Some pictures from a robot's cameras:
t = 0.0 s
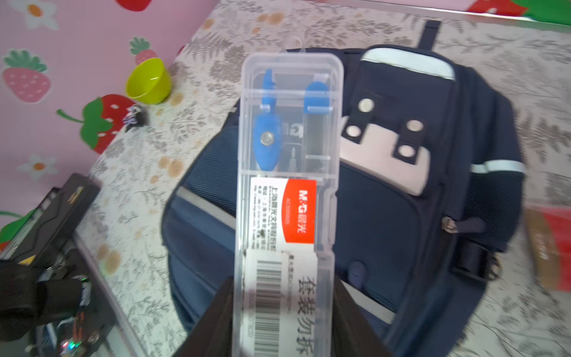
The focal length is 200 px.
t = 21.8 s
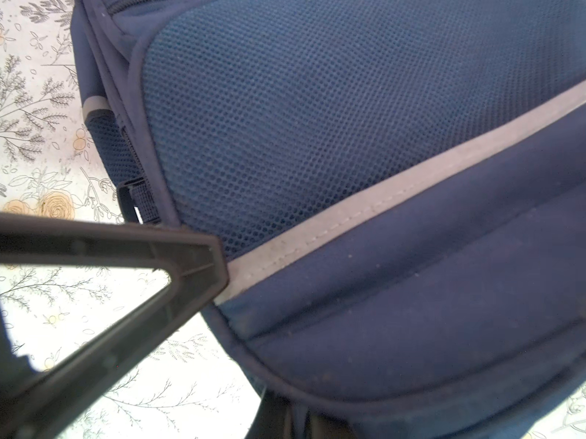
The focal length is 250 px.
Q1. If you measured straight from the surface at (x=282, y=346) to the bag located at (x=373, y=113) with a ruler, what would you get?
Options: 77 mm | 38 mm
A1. 77 mm

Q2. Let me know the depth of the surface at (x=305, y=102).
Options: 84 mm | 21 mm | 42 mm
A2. 84 mm

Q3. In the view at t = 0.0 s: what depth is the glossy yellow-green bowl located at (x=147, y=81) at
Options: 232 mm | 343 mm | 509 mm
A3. 509 mm

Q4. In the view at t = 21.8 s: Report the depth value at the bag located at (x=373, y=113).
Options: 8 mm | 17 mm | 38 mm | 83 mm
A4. 83 mm

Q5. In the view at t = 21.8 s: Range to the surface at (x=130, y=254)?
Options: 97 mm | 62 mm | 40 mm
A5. 62 mm

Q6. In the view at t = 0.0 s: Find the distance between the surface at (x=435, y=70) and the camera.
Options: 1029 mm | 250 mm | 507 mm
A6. 250 mm

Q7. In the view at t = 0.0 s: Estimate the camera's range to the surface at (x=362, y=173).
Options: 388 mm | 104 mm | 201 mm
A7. 201 mm

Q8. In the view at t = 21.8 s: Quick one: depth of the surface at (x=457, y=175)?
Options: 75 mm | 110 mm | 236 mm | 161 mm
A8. 75 mm

